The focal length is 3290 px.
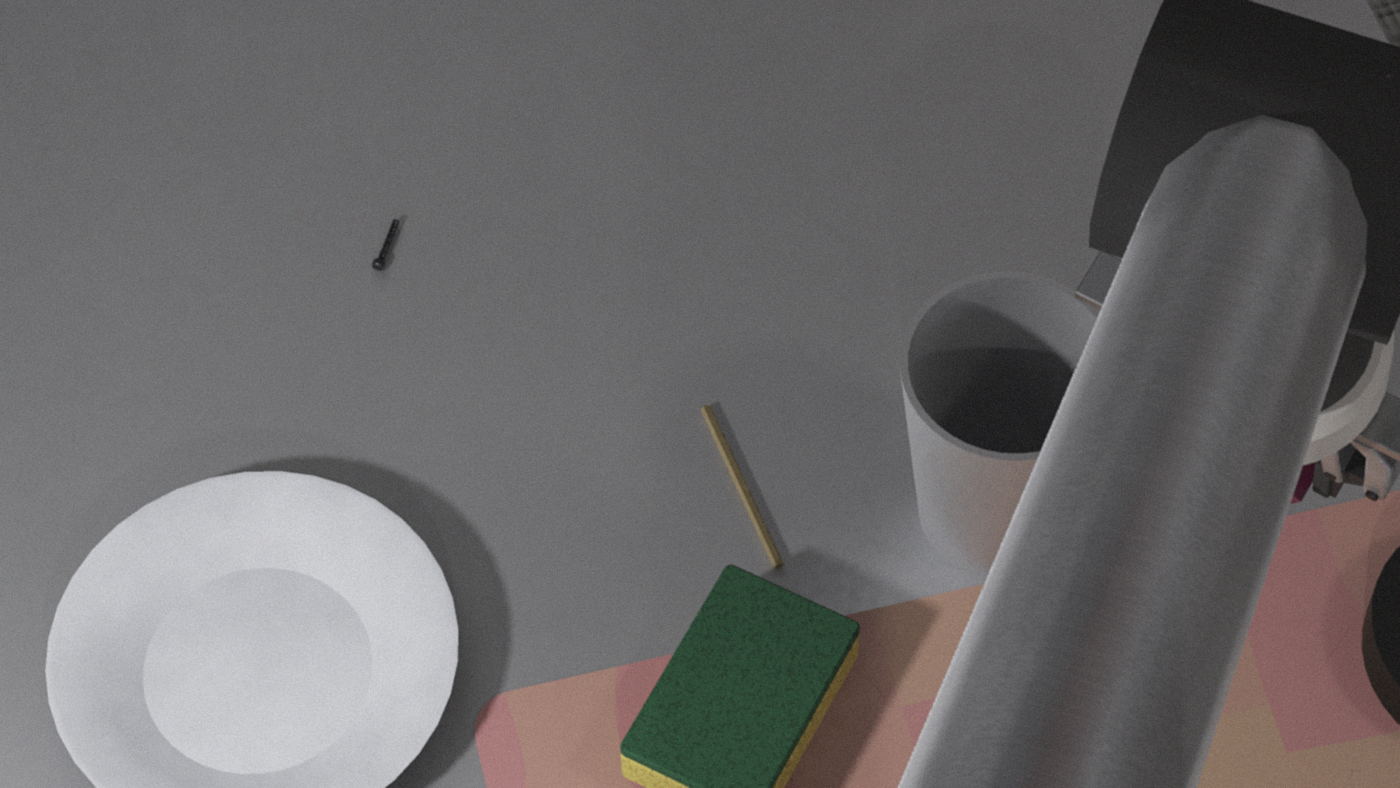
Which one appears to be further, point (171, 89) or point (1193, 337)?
point (171, 89)

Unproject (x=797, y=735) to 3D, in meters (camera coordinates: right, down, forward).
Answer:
(0.037, 0.131, 1.259)

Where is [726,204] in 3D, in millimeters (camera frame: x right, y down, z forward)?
(11, -82, 1419)

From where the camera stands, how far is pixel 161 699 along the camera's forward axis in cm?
129.5

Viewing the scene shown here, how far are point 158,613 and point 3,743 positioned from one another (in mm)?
79

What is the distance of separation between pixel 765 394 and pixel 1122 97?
219mm

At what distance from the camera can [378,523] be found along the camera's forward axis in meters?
1.318

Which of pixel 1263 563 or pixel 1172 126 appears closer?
pixel 1263 563

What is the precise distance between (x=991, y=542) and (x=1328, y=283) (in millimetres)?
465

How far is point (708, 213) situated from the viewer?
1.417 m

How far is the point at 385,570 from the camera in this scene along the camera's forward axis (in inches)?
51.71

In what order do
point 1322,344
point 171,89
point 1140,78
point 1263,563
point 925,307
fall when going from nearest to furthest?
point 1263,563, point 1322,344, point 1140,78, point 925,307, point 171,89

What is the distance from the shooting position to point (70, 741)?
126.7cm

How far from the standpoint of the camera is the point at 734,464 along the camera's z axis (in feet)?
4.421

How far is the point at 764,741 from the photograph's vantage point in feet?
4.125

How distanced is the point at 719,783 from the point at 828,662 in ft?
0.217

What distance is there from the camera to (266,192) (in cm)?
142.5
